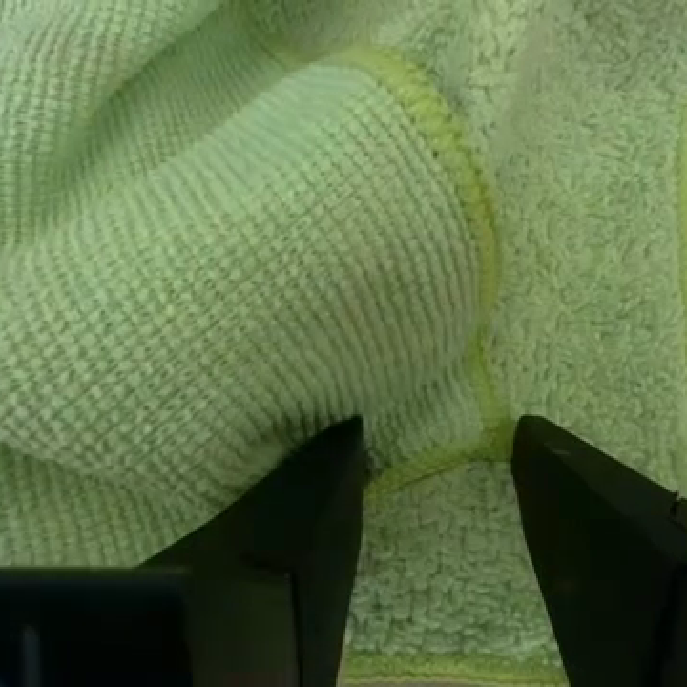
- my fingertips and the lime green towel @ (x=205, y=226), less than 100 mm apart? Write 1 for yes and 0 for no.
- 1
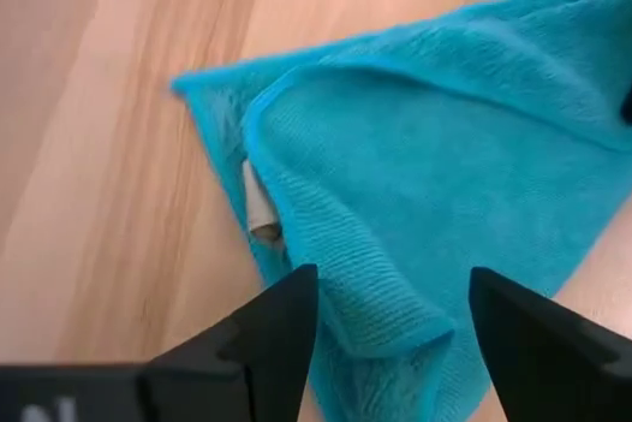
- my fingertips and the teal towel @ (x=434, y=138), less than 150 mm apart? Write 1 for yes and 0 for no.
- 1
